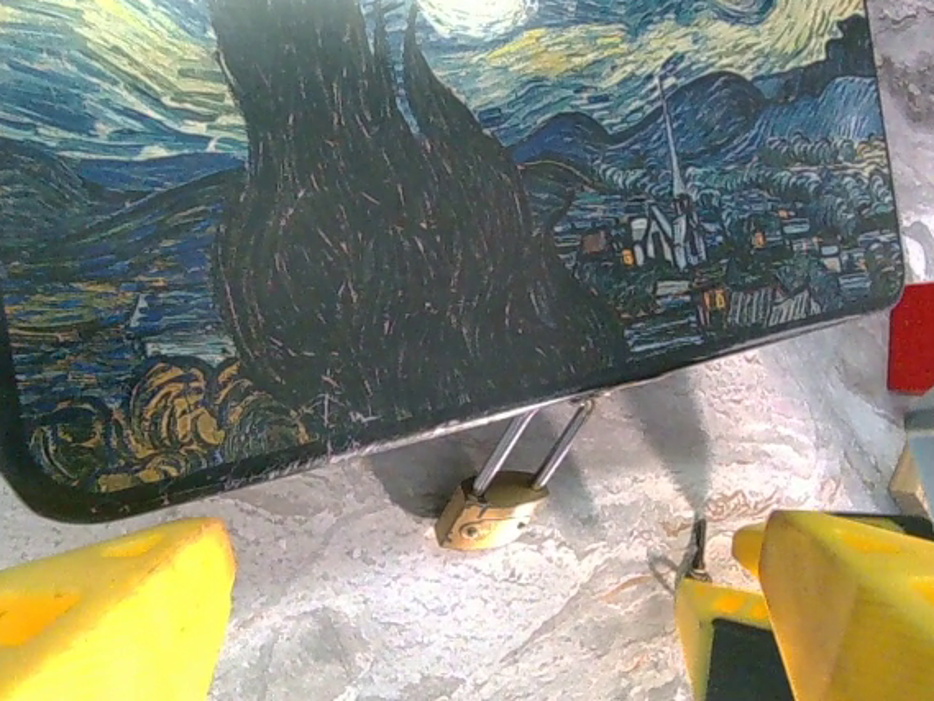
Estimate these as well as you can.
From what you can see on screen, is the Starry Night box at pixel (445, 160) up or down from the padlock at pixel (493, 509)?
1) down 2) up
2) up
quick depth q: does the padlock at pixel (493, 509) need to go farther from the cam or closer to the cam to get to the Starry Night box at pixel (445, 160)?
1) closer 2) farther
1) closer
